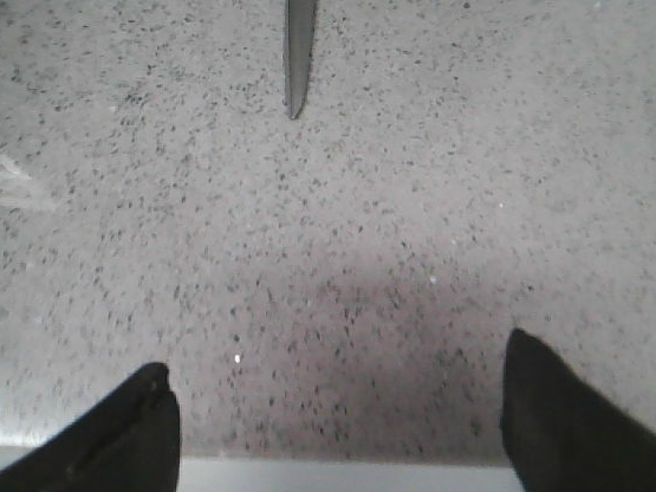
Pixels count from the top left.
- the surface at <362, 308> distance from lens: 250 mm.
- distance camera to the surface at <645, 195>: 285 mm.
- the surface at <333, 309> ↔ the surface at <362, 308> distance: 12 mm.
- the surface at <350, 161> z distance from camera: 265 mm.
- the surface at <125, 159> depth estimate: 249 mm.
- depth at the surface at <323, 159>: 263 mm.
